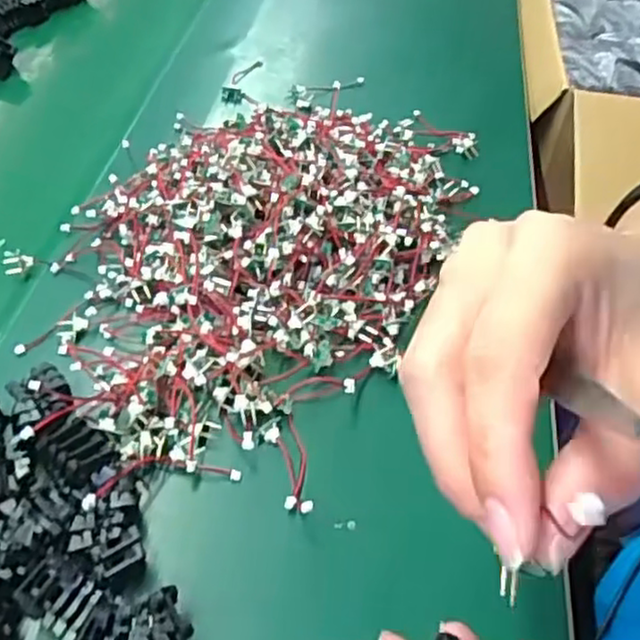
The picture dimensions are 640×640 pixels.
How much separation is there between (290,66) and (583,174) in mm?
270

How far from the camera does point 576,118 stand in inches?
22.22

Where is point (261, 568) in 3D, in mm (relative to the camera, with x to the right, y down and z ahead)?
(-25, 107, 327)

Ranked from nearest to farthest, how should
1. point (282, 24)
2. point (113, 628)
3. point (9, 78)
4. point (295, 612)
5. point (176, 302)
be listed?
point (113, 628), point (295, 612), point (176, 302), point (9, 78), point (282, 24)

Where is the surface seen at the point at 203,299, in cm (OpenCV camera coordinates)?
(-6.3, -1.2, 38.5)

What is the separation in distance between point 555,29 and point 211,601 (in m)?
0.629

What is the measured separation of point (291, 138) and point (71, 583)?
268 millimetres

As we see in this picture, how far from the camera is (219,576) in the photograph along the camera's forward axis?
32.6 cm

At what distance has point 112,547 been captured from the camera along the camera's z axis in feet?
1.006

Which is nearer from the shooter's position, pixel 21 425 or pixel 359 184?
pixel 21 425

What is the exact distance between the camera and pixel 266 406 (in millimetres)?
362

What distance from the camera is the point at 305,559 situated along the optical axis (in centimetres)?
32.9

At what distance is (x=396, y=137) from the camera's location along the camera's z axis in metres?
0.519

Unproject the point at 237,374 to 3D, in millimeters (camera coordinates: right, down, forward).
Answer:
(-43, 27, 372)

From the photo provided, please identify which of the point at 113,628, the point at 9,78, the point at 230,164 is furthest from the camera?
the point at 9,78

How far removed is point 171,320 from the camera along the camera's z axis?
39.2 cm

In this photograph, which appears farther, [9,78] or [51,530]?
[9,78]

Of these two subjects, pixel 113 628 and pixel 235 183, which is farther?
pixel 235 183

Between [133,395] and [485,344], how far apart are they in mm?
229

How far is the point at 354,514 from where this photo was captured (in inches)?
13.52

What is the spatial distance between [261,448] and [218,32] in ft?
1.243

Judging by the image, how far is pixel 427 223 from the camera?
1.421 feet

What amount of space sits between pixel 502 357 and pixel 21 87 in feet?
1.733
